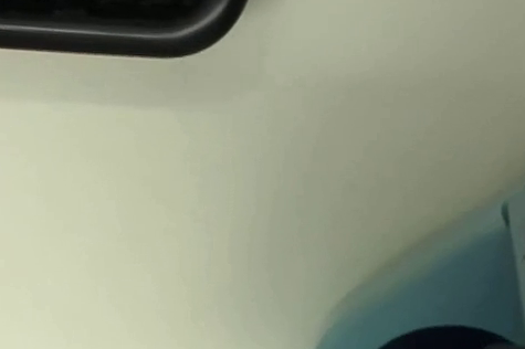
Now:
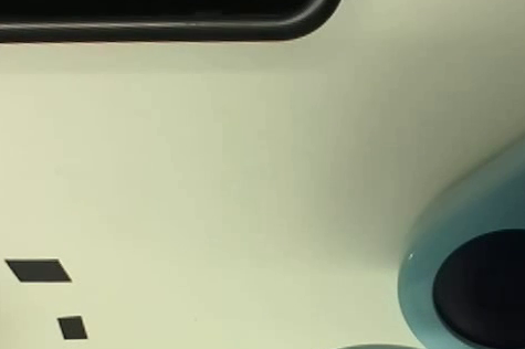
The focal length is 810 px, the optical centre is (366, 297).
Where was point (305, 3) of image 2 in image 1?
[199, 11]
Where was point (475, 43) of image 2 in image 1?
[413, 87]
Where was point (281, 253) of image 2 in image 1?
[162, 346]
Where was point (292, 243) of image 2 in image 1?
[176, 333]
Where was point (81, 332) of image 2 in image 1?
out of view
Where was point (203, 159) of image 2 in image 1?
[69, 216]
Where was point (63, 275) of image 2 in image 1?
out of view
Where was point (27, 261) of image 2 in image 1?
out of view
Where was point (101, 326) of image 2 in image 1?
out of view
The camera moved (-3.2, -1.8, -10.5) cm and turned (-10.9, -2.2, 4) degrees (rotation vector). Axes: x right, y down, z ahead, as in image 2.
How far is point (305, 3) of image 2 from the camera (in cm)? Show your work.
Match in image 1: (199, 11)
Lens distortion: small
Without the rotation = (199, 11) rotated by (10.9, 2.2, -4) degrees = (191, -161)
Disparity in y = -161 − 3 = -164 px
Pixels from centre = -161 − 297 = -458 px
Depth = (focal length × move down − pixels from centre × move ahead) / disparity = (810 × (-1.8) − (-458) × (-10.5)) / (-164) = (-1458 − 4809) / (-164) = -6267 / (-164) = 38.2 cm
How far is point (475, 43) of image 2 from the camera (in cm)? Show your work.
Match in image 1: (413, 87)
Lens distortion: small
Without the rotation = (413, 87) rotated by (10.9, 2.2, -4) degrees = (427, -93)
Disparity in y = -93 − 43 = -136 px
Pixels from centre = -93 − 297 = -390 px
Depth = (focal length × move down − pixels from centre × move ahead) / disparity = (810 × (-1.8) − (-390) × (-10.5)) / (-136) = (-1458 − 4095) / (-136) = -5553 / (-136) = 40.8 cm
